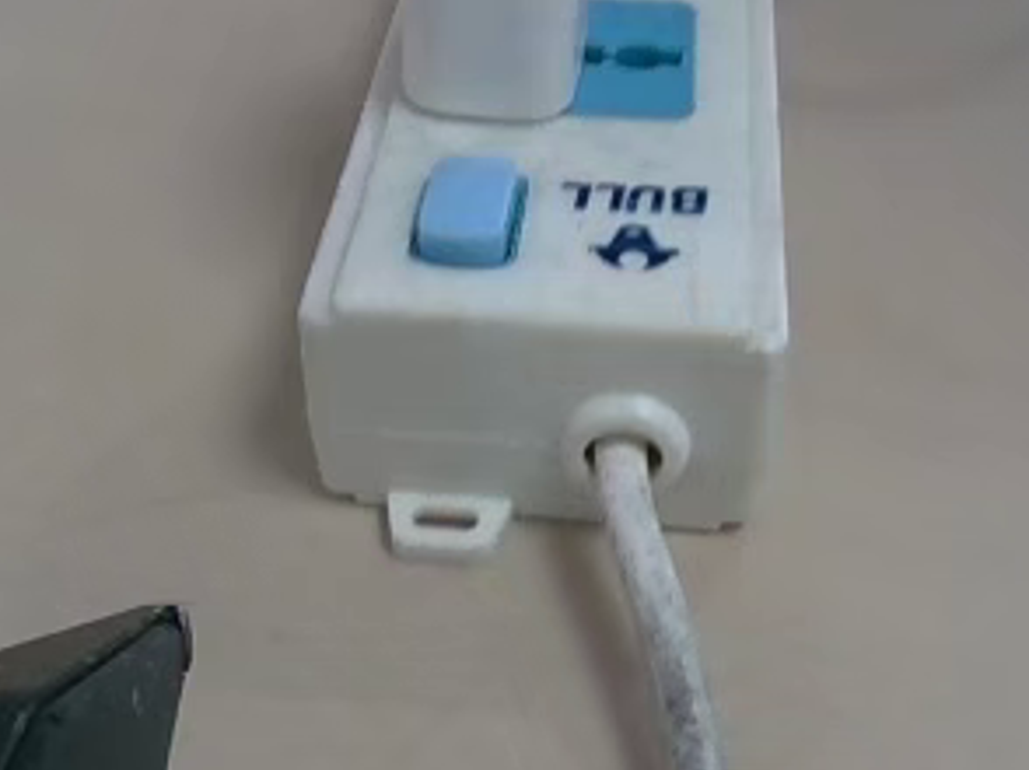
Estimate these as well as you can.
[request] Give me the width of the blue switch at (477, 197), please. I need it in cm. Use a full sentence.
[reply] The real width of the blue switch at (477, 197) is roughly 1.2 cm.
[request] How far from the camera would you say the blue switch at (477, 197) is, in cm? Use a full sentence.
[reply] Measured from the camera, the blue switch at (477, 197) is 16.3 cm away.
